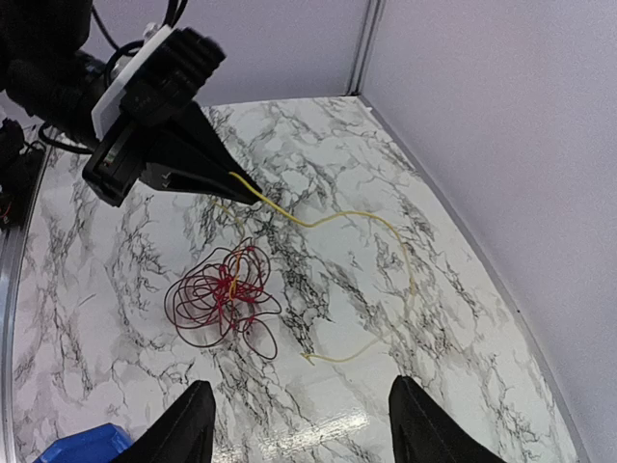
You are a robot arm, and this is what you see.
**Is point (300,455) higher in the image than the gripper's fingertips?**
no

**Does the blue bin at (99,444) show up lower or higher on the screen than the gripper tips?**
lower

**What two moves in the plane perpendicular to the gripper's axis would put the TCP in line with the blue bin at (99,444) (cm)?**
left: 18.1 / down: 18.0

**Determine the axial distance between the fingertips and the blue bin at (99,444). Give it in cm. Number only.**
5.0

